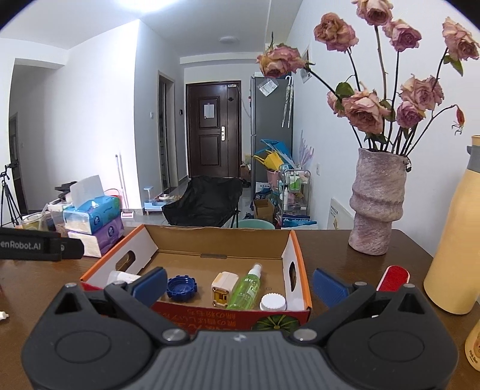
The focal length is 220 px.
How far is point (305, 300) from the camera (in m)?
0.25
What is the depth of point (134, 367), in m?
0.04
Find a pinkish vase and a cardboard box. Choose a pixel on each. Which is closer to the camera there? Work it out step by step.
Pinkish vase: pixel (379, 186), depth ≈ 39.9 cm
Cardboard box: pixel (264, 207), depth ≈ 226.1 cm
Depths: 39.9 < 226.1
Closer to the camera: pinkish vase
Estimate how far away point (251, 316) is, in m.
0.24
